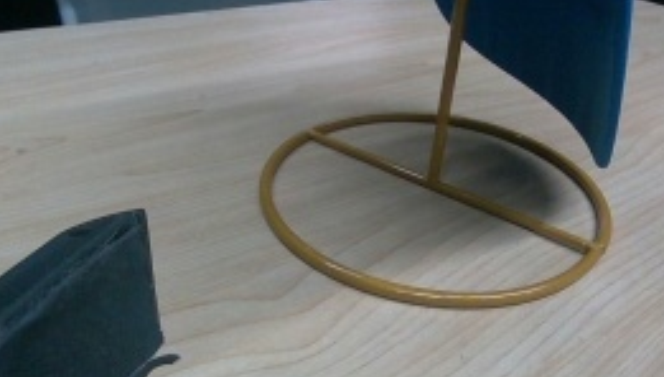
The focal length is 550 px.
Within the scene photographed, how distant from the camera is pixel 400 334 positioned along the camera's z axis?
0.182 metres

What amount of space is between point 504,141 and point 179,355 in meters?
0.215

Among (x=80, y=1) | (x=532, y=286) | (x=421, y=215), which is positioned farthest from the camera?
(x=80, y=1)

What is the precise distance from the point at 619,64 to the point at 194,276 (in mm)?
169

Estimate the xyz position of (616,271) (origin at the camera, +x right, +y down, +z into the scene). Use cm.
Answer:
(11.5, 3.3, 21.3)

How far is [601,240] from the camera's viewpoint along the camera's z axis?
0.225m

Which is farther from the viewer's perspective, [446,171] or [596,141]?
[446,171]

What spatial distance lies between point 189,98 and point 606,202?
242 mm

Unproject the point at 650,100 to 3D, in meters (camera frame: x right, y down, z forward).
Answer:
(0.221, -0.061, 0.373)

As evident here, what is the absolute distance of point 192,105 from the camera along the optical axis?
0.335 meters

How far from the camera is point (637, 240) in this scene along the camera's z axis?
0.757 ft

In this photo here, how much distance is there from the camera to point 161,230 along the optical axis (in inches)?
9.06

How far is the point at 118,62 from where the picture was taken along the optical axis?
1.285 feet

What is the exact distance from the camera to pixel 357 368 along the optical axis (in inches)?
6.70

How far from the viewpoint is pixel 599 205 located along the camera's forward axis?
0.250 metres

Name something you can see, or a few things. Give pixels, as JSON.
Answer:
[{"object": "thin gold wire stand", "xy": [433, 210]}]

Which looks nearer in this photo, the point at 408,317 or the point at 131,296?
the point at 131,296

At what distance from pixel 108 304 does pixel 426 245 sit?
16.5 centimetres
